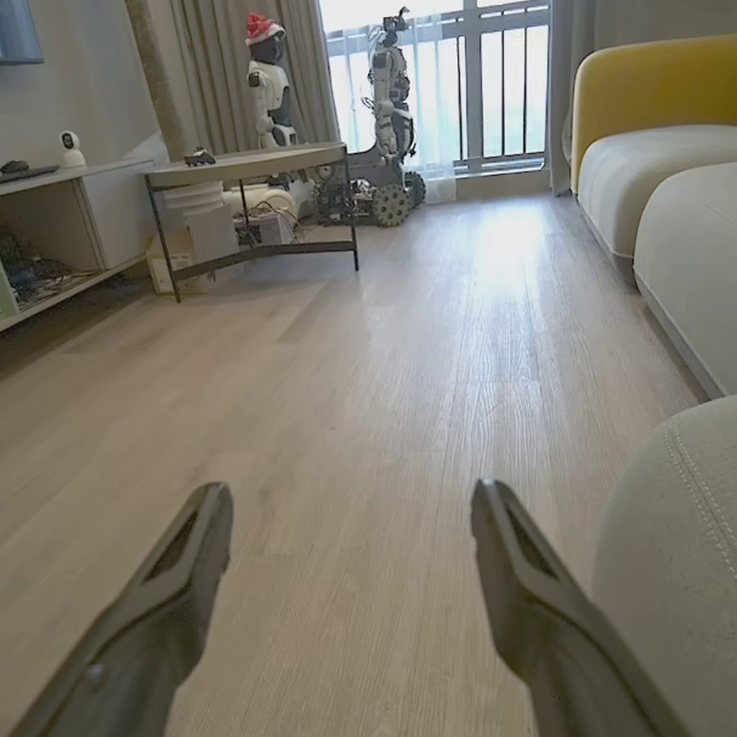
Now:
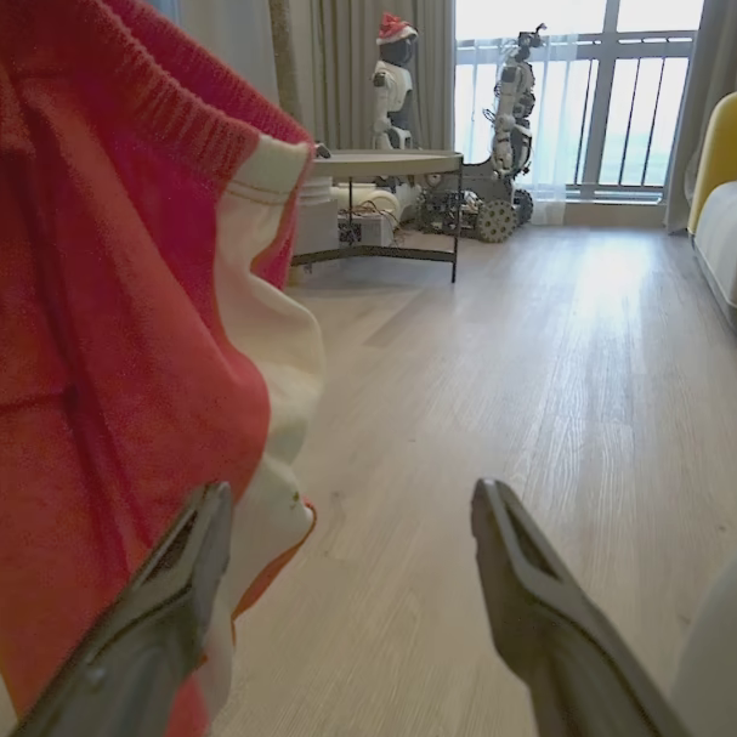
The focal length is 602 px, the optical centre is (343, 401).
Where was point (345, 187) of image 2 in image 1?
[237, 191]
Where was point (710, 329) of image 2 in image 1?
[601, 279]
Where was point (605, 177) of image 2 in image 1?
[488, 150]
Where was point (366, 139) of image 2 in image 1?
[250, 140]
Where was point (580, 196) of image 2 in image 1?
[468, 170]
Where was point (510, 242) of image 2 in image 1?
[408, 223]
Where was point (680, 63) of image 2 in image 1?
[541, 31]
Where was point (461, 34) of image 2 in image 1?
[329, 26]
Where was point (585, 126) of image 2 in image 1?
[462, 103]
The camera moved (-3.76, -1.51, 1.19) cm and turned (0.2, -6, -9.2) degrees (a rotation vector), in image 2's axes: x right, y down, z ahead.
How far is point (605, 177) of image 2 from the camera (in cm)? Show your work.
In image 1: (488, 150)
Lens distortion: small
Without the rotation = (488, 150) rotated by (-0.2, 6, 9.2) degrees = (596, 176)
Shift in x = 596 - 605 = -9 px, too small to triangulate
Depth by eye ~ 362.4 cm
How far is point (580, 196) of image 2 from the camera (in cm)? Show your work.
In image 1: (468, 170)
Lens distortion: small
Without the rotation = (468, 170) rotated by (-0.2, 6, 9.2) degrees = (572, 194)
Shift in x = 572 - 580 = -8 px, too small to triangulate
Depth by eye ~ 359.3 cm
